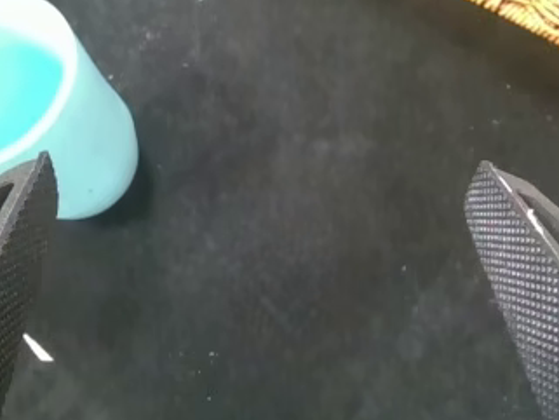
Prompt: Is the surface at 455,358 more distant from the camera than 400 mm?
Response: No

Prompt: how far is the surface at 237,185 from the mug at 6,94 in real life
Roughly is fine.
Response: 118 mm

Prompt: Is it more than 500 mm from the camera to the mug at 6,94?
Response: No

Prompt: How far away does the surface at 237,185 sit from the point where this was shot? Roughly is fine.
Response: 281 mm

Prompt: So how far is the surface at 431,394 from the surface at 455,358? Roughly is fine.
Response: 18 mm

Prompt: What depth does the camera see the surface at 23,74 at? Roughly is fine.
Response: 248 mm

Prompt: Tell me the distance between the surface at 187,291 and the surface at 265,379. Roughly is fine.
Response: 55 mm

